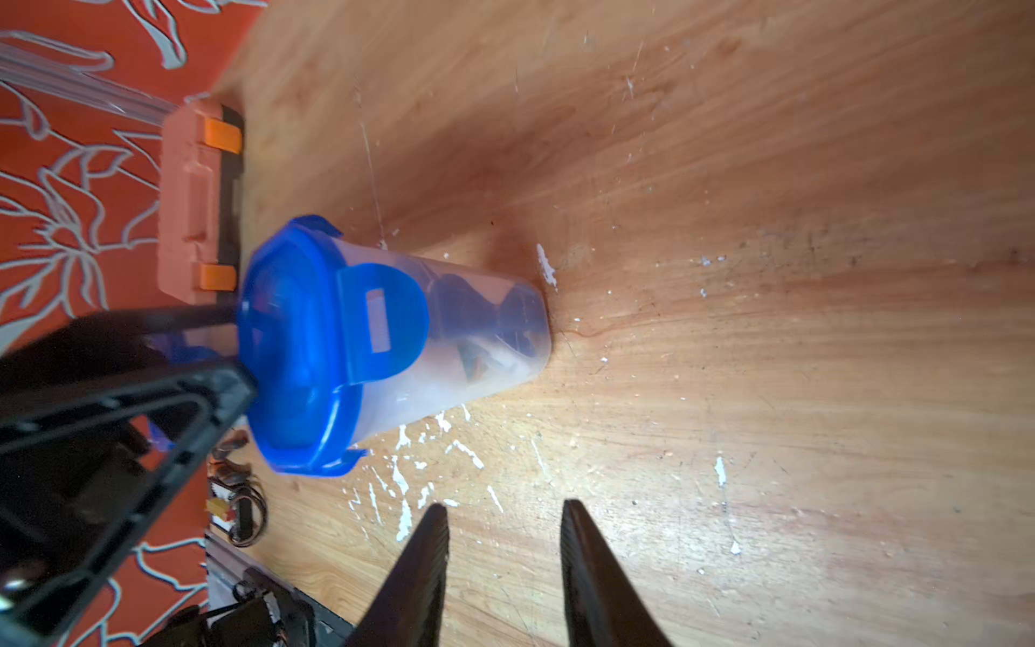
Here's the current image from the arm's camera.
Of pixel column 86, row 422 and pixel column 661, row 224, pixel column 86, row 422 is higher.
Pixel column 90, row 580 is 19.0 centimetres above the table.
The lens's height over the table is 20.3 centimetres.
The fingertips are 12.6 centimetres off the table.
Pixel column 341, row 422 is 14.2 centimetres above the table.
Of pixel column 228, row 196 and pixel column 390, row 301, pixel column 390, row 301 is higher.
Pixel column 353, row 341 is 14.1 centimetres above the table.
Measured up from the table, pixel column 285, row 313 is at 14.6 centimetres.
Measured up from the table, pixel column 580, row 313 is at 0.0 centimetres.
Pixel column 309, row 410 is 14.6 centimetres above the table.
